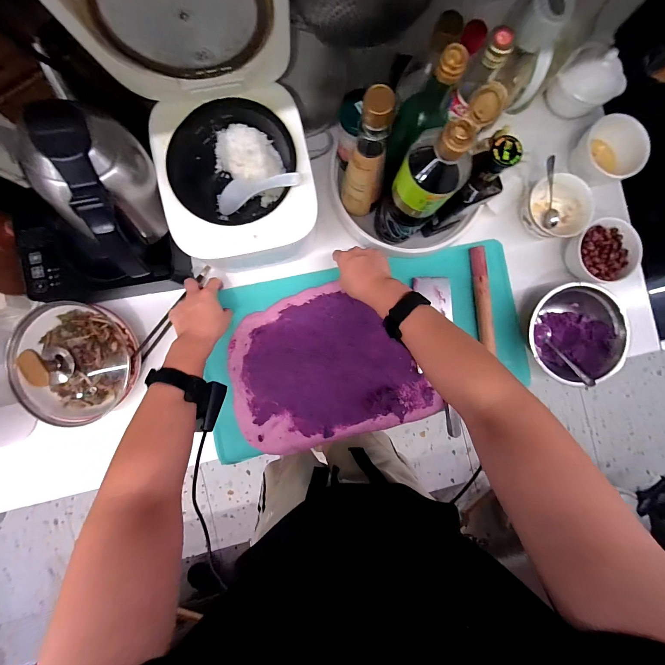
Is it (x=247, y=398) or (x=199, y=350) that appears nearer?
(x=199, y=350)

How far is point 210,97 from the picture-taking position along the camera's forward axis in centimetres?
41.1

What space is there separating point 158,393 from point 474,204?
0.500 metres

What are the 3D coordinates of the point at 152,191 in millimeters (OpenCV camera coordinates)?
(-248, -194, 403)

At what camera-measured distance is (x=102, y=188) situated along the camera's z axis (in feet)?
1.117

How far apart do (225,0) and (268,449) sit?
610 mm

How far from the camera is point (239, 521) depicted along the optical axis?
52.85 inches

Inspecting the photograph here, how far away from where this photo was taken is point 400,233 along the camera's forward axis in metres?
0.505

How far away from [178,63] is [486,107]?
14.10 inches

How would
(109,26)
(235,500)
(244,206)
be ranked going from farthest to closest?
(235,500) > (244,206) > (109,26)

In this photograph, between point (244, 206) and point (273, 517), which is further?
point (273, 517)

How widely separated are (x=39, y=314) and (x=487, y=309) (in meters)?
0.796

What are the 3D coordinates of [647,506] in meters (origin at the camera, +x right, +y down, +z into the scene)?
(1.425, 0.787, 1.343)

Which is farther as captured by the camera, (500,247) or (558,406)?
(558,406)

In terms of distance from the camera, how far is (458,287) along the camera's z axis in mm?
593

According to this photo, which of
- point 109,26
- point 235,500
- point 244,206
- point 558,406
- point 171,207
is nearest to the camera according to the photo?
point 109,26

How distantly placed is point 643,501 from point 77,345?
2.149 metres

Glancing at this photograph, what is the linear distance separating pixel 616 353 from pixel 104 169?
0.846 meters

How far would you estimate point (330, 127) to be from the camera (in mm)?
569

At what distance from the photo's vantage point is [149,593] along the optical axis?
0.777 feet

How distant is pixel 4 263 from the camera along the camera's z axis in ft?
1.608

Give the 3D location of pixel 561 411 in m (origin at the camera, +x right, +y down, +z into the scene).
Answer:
(1.218, 0.423, 1.575)

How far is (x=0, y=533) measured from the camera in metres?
1.381
